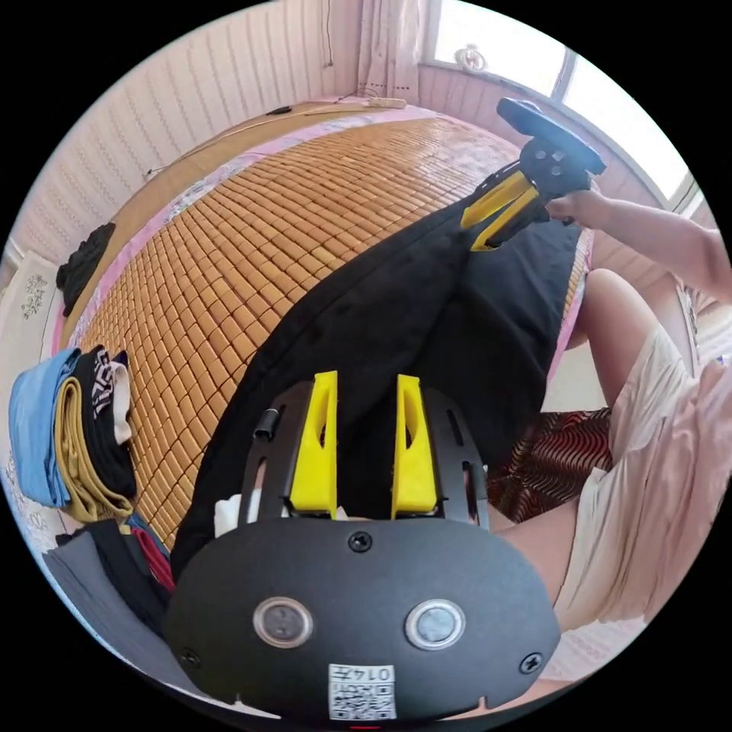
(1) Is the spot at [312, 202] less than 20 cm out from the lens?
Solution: No
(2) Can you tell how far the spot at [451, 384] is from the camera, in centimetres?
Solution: The camera is 20.5 cm from the spot at [451, 384].
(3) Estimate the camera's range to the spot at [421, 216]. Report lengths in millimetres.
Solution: Roughly 320 mm from the viewpoint.
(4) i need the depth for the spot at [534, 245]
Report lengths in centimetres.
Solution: Around 28.6 cm.
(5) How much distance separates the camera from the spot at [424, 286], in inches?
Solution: 9.5 in, roughly.
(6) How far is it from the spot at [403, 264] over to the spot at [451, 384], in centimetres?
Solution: About 16.2 cm.
